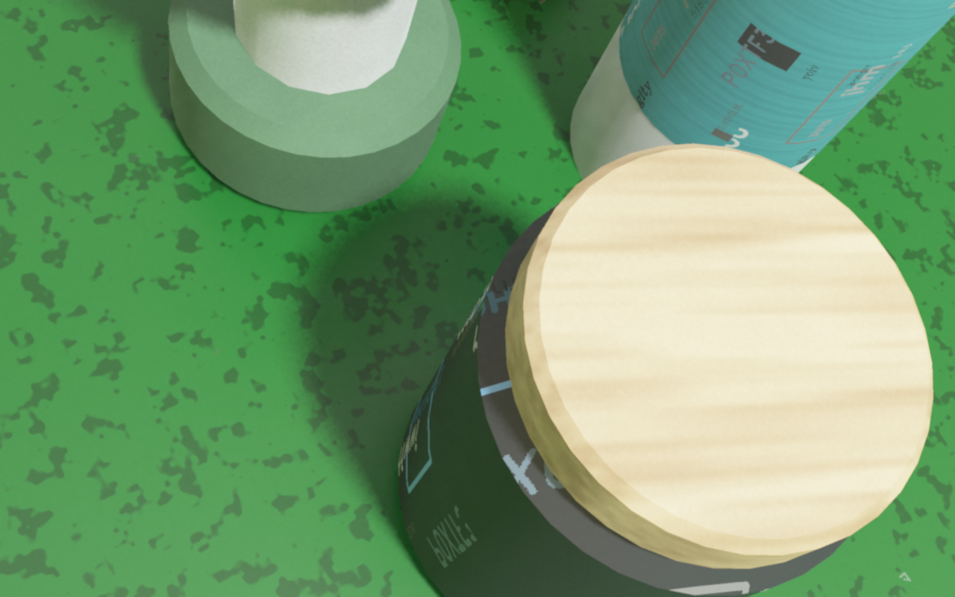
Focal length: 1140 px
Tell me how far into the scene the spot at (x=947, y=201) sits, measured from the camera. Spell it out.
Thirteen inches.
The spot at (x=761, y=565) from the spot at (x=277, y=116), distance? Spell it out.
Six inches.
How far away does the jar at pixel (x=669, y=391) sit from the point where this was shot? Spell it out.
Seven inches.
